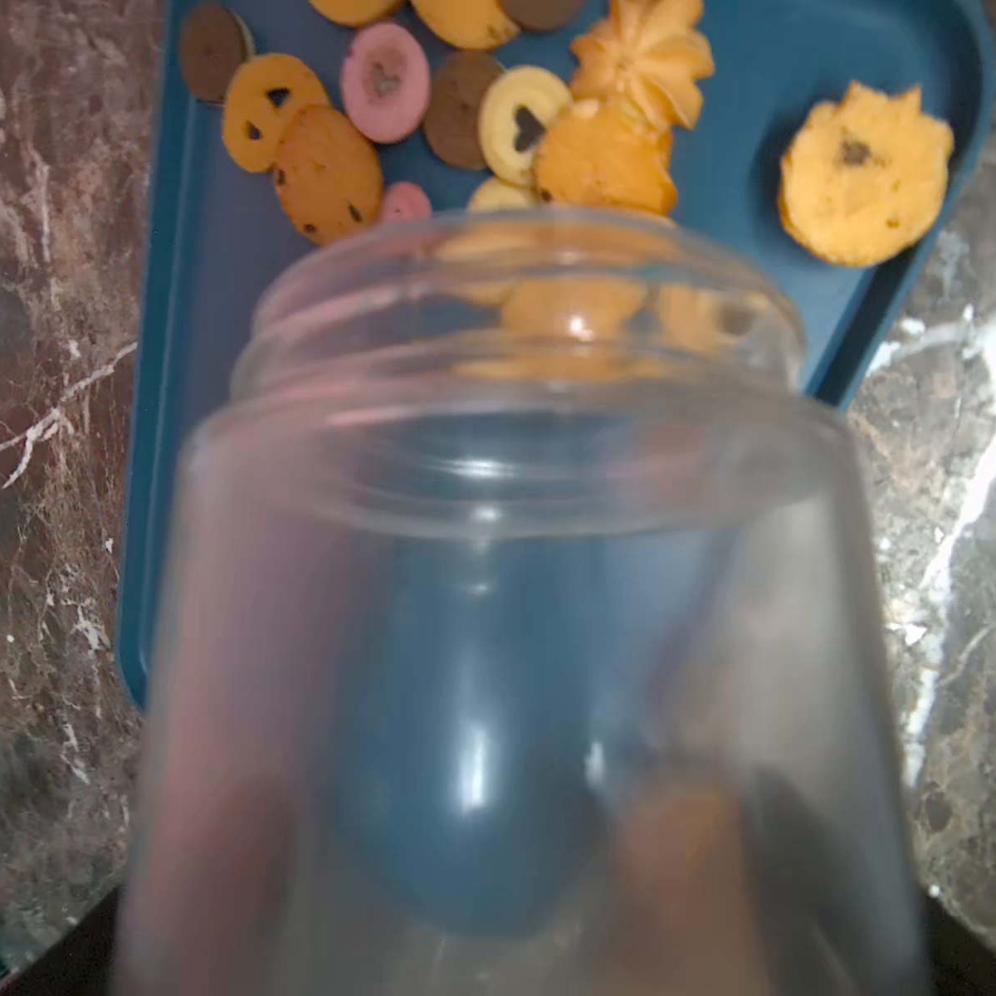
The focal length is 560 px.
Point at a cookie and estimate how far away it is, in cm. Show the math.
Pixel: (324, 173)
Opposite edges: (278, 199), (373, 146)
Size in pixels = √((373 − 278)² + (199 − 146)²) = 109 px
Real size ≈ 4.0 cm
Distance from the camera = focal length × real size ÷ size in pixels = 560 × 4.0 ÷ 109 = 20.6 cm
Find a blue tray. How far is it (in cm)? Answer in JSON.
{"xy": [186, 388], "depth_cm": 26.1}
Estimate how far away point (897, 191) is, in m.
0.146
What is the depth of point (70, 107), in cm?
25.2
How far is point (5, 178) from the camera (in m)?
0.274
